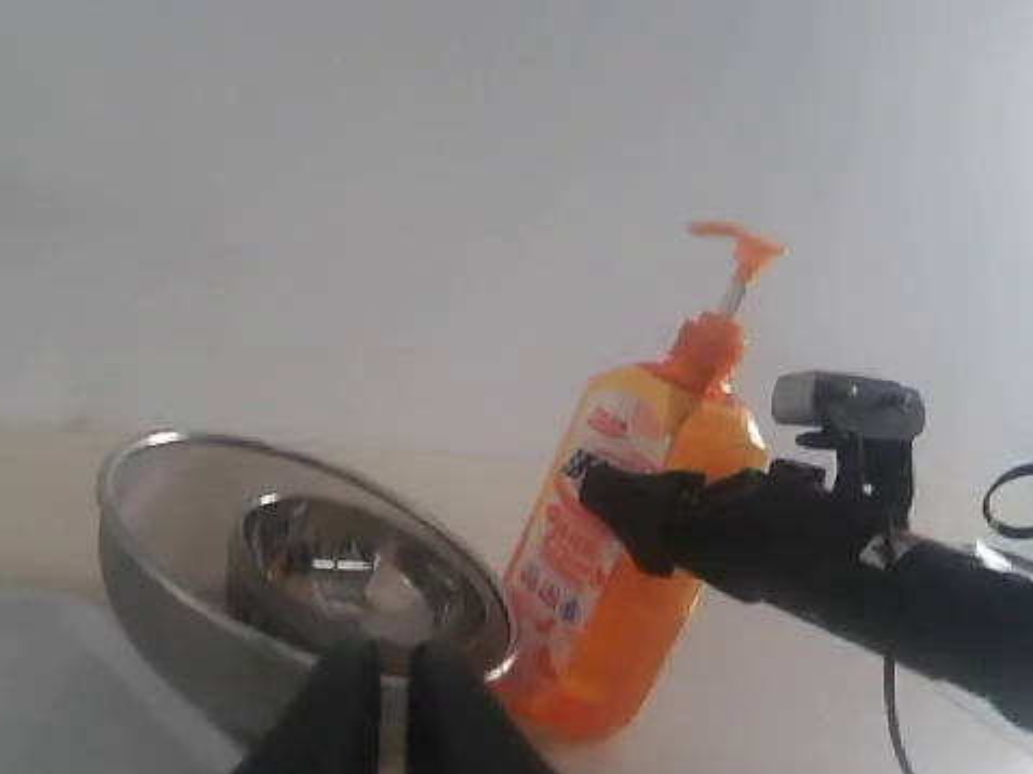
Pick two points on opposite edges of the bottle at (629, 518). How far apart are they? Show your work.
Real size ~ 28.6 cm
Opposite edges: (529, 723), (766, 240)
Size in the image = sqrt((766 - 529)**2 + (723 - 240)**2) = 538 px
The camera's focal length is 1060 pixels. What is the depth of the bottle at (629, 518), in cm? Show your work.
Distance from the camera = focal length * real size / size in the image = 1060 * 28.6 / 538 = 56.3 cm
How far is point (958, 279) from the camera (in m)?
1.338
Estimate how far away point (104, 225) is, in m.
0.681
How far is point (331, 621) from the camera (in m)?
0.478
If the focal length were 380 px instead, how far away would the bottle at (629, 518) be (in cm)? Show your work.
Distance from the camera = focal length * real size / size in the image = 380 * 28.6 / 538 = 20.2 cm
